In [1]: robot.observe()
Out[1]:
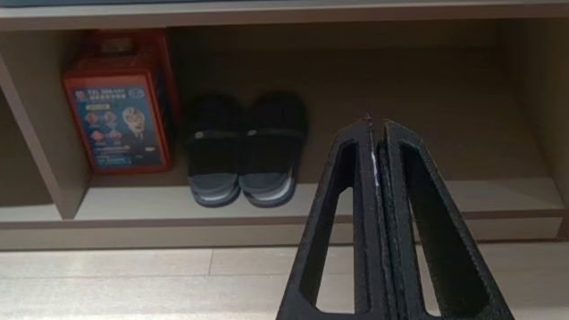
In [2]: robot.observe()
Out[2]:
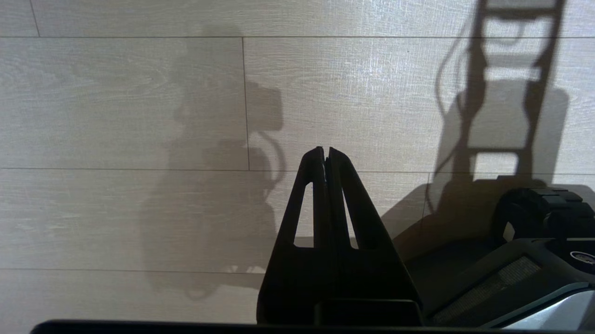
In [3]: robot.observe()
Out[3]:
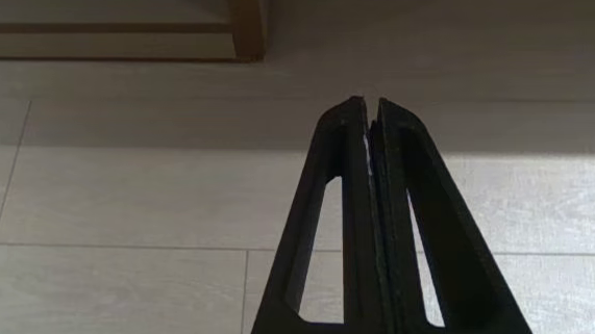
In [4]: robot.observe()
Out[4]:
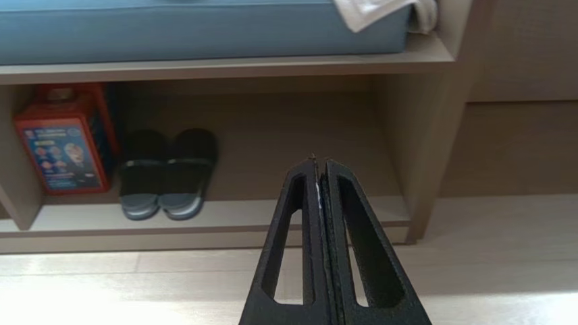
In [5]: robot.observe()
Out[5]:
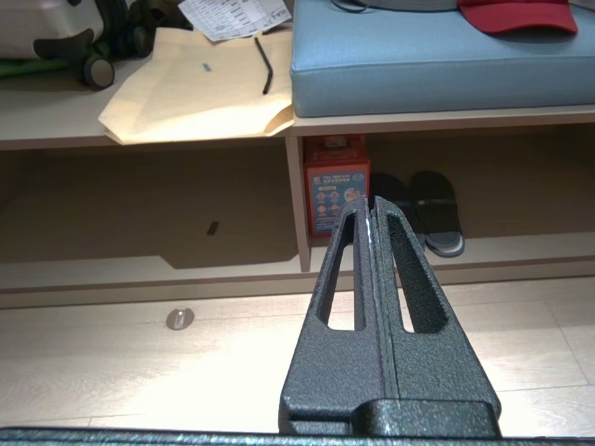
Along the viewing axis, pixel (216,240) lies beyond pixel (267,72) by 8.0 inches.
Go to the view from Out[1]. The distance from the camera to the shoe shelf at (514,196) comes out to 36.2 inches.
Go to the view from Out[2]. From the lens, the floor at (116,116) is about 18.0 inches away.
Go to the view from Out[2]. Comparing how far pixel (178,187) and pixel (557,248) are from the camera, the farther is pixel (178,187).
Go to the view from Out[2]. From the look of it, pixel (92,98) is 17.8 inches from the camera.
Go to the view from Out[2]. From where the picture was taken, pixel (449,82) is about 16.9 inches away.
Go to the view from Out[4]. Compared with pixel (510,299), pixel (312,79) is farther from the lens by 15.2 inches.
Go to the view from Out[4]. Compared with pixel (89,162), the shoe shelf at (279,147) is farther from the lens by 7.1 inches.
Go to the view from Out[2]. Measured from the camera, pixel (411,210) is 19.6 inches away.
